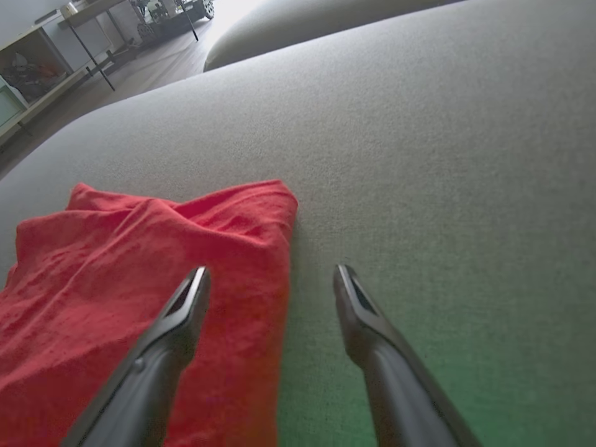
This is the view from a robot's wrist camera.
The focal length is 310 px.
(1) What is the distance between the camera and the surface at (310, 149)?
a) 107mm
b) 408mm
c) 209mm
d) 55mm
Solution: c
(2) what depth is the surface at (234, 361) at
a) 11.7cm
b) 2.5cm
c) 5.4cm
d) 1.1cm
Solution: a
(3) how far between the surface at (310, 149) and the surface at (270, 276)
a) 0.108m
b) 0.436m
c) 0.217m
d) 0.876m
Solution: a
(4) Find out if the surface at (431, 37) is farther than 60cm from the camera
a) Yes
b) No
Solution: b
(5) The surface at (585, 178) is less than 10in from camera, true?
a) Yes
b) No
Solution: a
